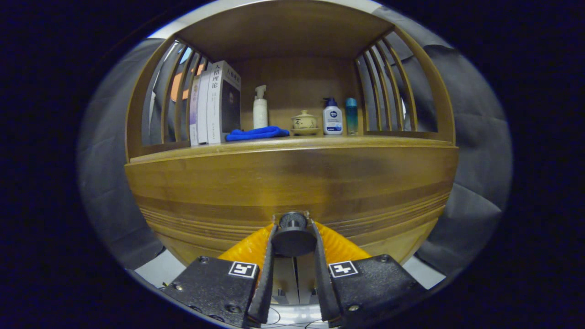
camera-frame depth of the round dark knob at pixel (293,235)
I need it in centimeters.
Roughly 9.8 cm from the viewpoint.
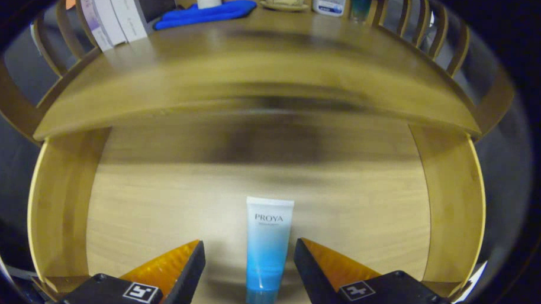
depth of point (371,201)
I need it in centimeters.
Roughly 17.7 cm from the viewpoint.
